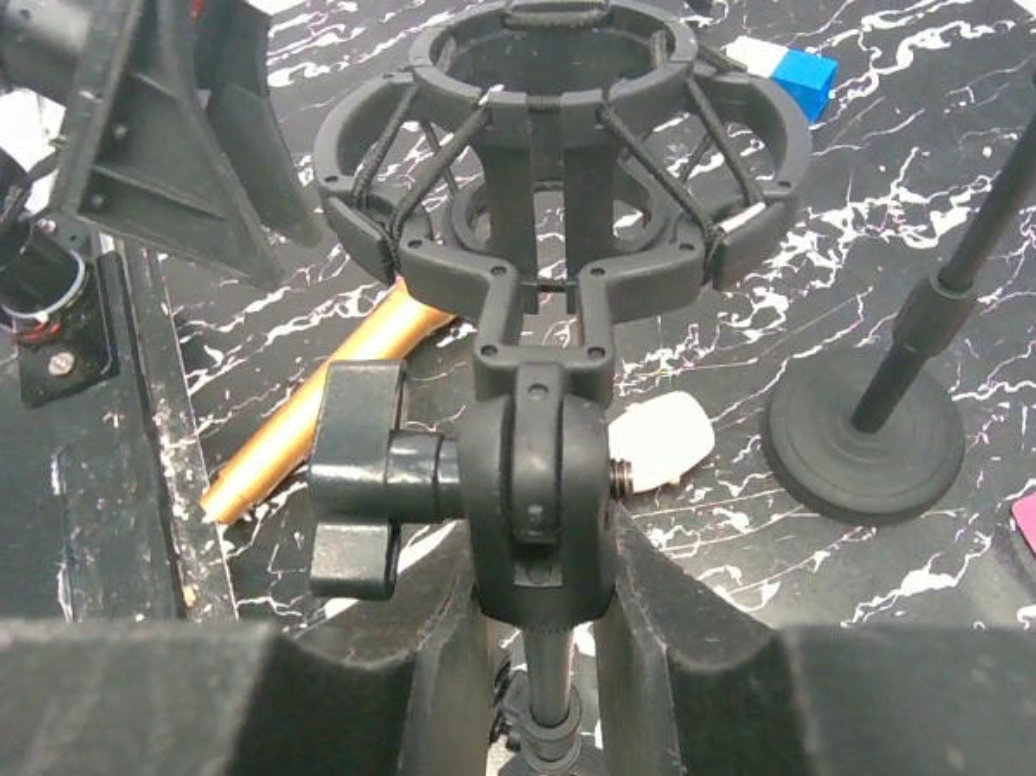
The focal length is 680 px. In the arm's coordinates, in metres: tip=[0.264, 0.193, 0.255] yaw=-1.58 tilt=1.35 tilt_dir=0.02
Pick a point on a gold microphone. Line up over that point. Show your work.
Gold microphone: pixel (402, 320)
Where the gripper would land: (547, 511)
Offset right in the picture ≈ -0.122 m
Offset up in the picture ≈ 0.206 m
Picture right, in the arm's axes = (cos(yaw), sin(yaw)) = (cos(-1.58), sin(-1.58)) = (-0.009, -1.000)
Picture up, in the arm's axes = (-sin(yaw), cos(yaw)) = (1.000, -0.009)
Move = offset right × picture right + offset up × picture up = -0.122 × (-0.009, -1.000) + 0.206 × (1.000, -0.009) = (0.207, 0.120) m
New position = tip + move = (0.264, 0.193) + (0.207, 0.120) = (0.471, 0.313) m
Length of the move = √(0.207² + 0.120²) = 0.239 m
Lined up before moving (within 0.02 m)? 0.239 ≥ 0.02, so no
